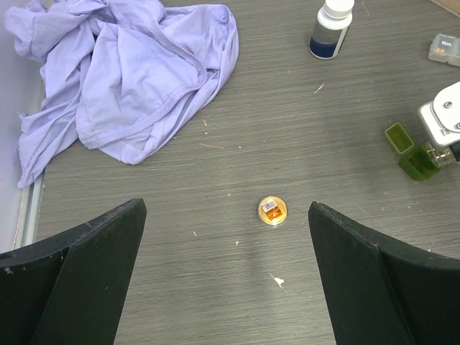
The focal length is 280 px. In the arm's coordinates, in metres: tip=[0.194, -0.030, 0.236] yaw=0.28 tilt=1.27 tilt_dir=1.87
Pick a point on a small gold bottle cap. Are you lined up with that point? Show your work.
Small gold bottle cap: pixel (272, 210)
Spot straight below the gripper: (237, 252)
Error right in the image ≈ 0.045 m
Error up in the image ≈ 0.051 m
Image right, in the arm's axes = (cos(yaw), sin(yaw)) = (cos(0.28), sin(0.28)) = (0.961, 0.276)
Image up, in the arm's axes = (-sin(yaw), cos(yaw)) = (-0.276, 0.961)
Move = error right × image right + error up × image up = 0.045 × (0.961, 0.276) + 0.051 × (-0.276, 0.961) = (0.029, 0.061) m
Goal = tip + move = (0.194, -0.030) + (0.029, 0.061) = (0.223, 0.031) m
Length of the move = √(0.029² + 0.061²) = 0.068 m
Lined up (within 0.02 m)? 0.068 ≥ 0.02, so no
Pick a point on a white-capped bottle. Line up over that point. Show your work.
White-capped bottle: pixel (330, 29)
Spot straight below the gripper: (237, 252)
Error right in the image ≈ 0.136 m
Error up in the image ≈ 0.303 m
Image right, in the arm's axes = (cos(yaw), sin(yaw)) = (cos(0.28), sin(0.28)) = (0.961, 0.276)
Image up, in the arm's axes = (-sin(yaw), cos(yaw)) = (-0.276, 0.961)
Move = error right × image right + error up × image up = 0.136 × (0.961, 0.276) + 0.303 × (-0.276, 0.961) = (0.047, 0.329) m
Goal = tip + move = (0.194, -0.030) + (0.047, 0.329) = (0.241, 0.299) m
Length of the move = √(0.047² + 0.329²) = 0.332 m
Lined up already (within 0.02 m)? 0.332 ≥ 0.02, so no
